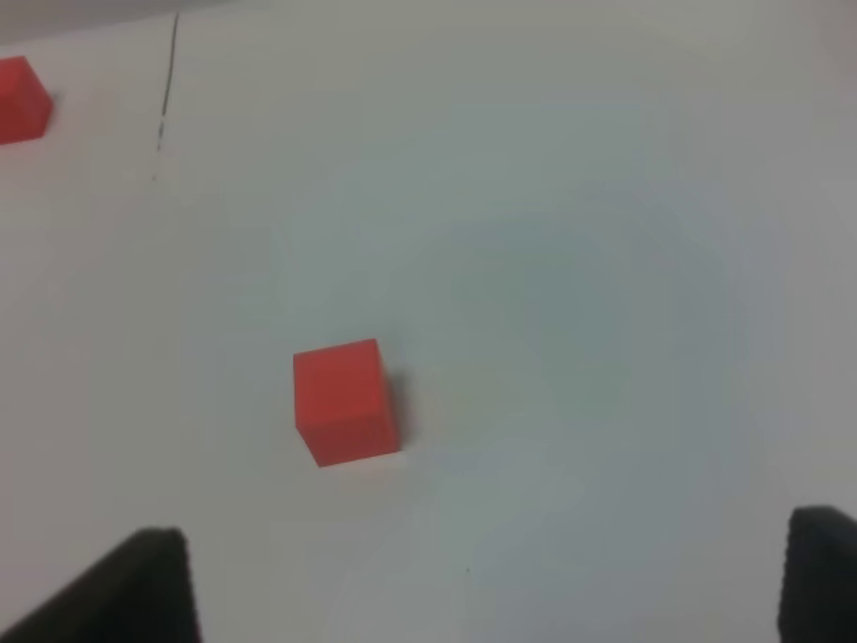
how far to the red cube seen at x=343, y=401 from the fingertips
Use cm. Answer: 25.7cm
